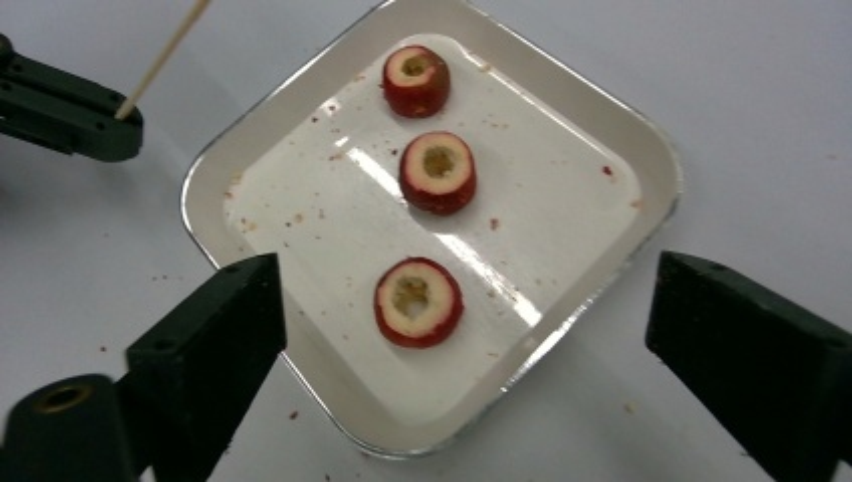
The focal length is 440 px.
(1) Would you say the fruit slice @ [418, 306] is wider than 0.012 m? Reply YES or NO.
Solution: YES
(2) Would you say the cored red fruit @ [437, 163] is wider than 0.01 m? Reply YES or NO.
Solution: YES
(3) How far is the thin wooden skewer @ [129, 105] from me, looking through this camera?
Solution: 15.7 cm
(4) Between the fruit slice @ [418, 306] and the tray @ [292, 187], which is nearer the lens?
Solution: The fruit slice
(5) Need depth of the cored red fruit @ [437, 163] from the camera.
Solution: 16.4 cm
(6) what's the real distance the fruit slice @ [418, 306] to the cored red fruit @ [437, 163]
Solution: 5.4 cm
